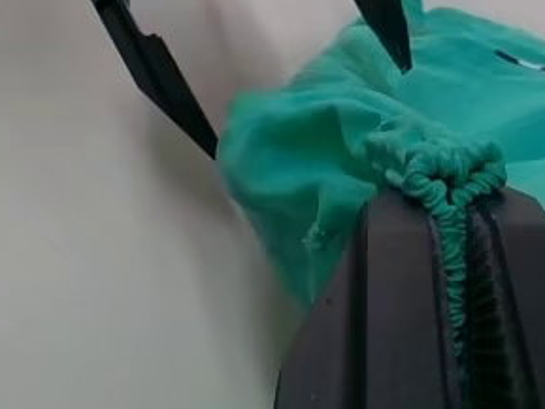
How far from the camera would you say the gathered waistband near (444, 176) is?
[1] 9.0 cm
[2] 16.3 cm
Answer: 1
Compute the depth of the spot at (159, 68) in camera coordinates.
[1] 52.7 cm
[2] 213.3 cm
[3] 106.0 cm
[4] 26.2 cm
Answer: 4
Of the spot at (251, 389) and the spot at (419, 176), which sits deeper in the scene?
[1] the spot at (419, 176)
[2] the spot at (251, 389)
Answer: 2
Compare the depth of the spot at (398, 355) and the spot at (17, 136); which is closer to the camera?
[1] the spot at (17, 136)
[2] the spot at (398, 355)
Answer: 2
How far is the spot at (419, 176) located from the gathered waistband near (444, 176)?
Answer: 0.4 cm
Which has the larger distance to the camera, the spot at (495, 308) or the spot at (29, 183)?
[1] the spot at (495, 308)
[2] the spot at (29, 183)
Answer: 2
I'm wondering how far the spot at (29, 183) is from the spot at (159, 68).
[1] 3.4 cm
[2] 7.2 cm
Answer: 2
